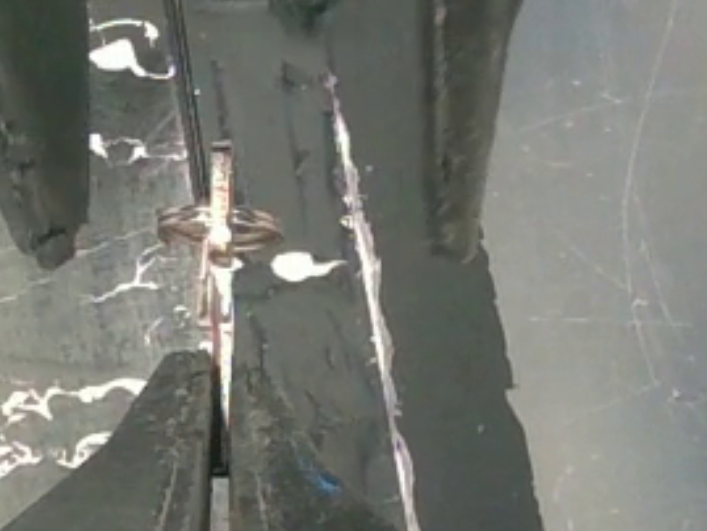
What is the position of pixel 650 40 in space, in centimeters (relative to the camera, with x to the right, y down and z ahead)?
(13.9, -10.6, 55.2)

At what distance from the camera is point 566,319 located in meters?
0.510

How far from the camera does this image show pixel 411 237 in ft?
1.651

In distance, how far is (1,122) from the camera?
122 mm

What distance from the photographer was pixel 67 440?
45.2 cm

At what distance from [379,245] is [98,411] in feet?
0.459

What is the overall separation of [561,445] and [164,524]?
0.423 metres

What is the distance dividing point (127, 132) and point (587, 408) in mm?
231

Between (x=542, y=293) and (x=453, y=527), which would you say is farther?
(x=542, y=293)

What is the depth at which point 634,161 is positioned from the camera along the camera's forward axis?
535 millimetres

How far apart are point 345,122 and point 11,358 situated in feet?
0.586

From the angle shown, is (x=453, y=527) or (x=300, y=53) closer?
(x=453, y=527)

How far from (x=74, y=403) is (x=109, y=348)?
27mm

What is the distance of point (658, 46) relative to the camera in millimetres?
551

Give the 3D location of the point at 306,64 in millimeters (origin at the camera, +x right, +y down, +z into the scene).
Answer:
(-22, -91, 512)

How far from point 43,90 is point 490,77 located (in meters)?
0.051

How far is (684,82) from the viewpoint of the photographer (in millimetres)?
550

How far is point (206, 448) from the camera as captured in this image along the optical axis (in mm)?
120

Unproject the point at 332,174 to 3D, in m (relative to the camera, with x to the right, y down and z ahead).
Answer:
(-0.010, -0.040, 0.503)

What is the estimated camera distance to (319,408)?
47.8 cm
